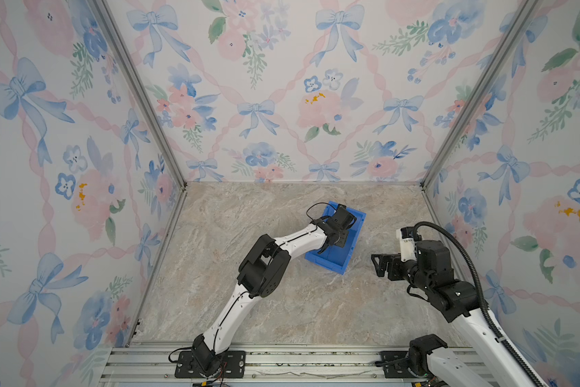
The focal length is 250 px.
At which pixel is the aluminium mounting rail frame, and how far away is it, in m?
(274, 372), 0.747 m
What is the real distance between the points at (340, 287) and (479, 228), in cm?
54.2
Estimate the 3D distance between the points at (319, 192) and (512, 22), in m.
0.825
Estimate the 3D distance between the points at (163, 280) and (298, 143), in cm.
75.5
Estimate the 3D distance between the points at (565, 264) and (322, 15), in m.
0.923
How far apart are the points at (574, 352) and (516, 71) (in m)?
0.775
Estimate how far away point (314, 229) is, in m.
0.731
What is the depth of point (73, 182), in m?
0.620
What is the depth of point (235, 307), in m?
0.622
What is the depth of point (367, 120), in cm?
100.8
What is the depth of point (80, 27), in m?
0.664
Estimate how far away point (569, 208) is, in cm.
61.1
